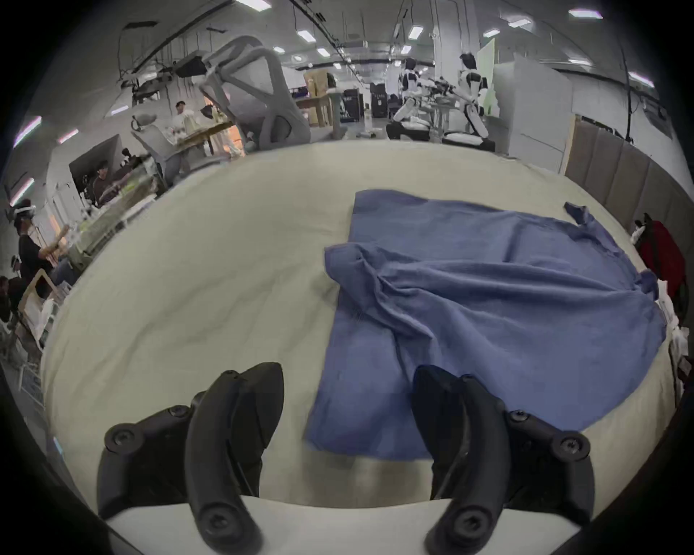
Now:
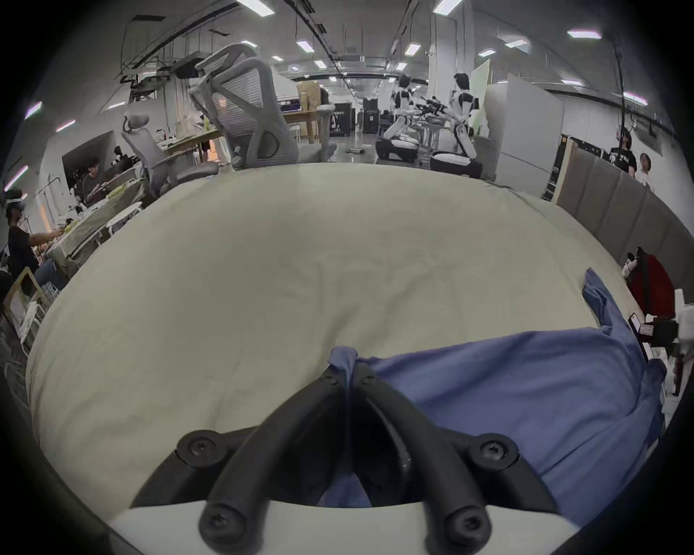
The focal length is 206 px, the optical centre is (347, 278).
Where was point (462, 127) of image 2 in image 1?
[472, 107]
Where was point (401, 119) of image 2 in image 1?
[410, 101]
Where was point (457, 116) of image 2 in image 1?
[466, 96]
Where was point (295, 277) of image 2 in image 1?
[321, 229]
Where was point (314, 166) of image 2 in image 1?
[329, 143]
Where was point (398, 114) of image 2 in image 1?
[407, 96]
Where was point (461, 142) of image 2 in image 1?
[472, 121]
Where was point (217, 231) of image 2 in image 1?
[238, 202]
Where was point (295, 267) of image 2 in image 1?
[320, 222]
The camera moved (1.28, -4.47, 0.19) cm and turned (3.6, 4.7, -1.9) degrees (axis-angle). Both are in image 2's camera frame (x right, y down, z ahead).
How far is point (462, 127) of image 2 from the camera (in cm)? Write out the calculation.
Same point in image 1: (472, 107)
Lens distortion: too large to triangulate
Estimated depth ~ 190.7 cm
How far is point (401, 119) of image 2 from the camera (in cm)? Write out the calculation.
Same point in image 1: (410, 101)
Lens distortion: too large to triangulate
Estimated depth ~ 262.9 cm
